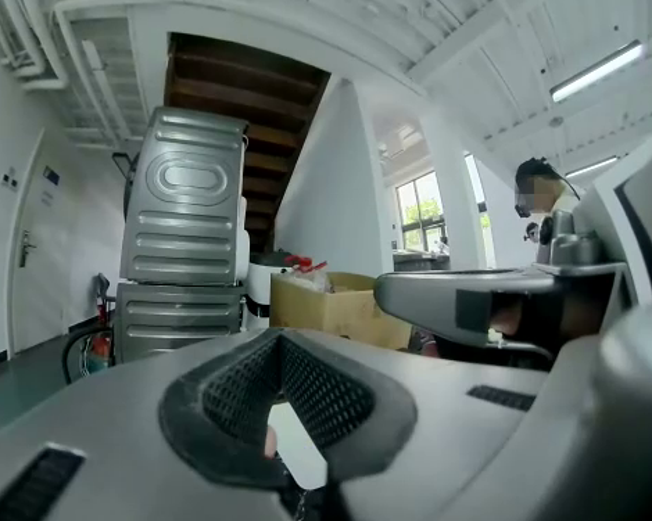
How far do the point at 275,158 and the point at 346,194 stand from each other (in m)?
0.92

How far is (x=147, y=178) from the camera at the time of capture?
61.6cm

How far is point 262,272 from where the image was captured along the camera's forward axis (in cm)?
150.3

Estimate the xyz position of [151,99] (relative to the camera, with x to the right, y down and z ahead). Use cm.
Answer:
(-140.1, -132.8, 103.6)

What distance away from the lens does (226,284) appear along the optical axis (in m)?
0.80

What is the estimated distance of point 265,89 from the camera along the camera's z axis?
4.274 feet

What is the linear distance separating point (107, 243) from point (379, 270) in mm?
3993

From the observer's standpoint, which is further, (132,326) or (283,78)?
(283,78)

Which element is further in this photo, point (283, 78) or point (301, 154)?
point (301, 154)

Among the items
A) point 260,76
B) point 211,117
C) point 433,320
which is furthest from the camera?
point 260,76

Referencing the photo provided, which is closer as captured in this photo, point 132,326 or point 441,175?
point 132,326

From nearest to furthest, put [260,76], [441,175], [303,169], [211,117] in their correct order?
[211,117], [260,76], [441,175], [303,169]

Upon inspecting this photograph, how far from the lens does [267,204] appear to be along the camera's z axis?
225.8 cm

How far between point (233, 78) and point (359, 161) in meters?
1.18

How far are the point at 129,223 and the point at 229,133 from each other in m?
0.62

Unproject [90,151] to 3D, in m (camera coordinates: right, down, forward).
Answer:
(-2.998, -1.328, 1.420)

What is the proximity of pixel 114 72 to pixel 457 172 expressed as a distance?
3.09m

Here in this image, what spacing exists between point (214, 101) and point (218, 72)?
232 mm

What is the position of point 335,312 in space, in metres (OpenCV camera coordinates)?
(0.034, 0.184, 0.754)

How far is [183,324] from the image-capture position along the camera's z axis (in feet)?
2.27

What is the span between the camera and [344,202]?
1.49 metres

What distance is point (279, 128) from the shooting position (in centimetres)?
165.7

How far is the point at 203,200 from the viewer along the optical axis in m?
0.75
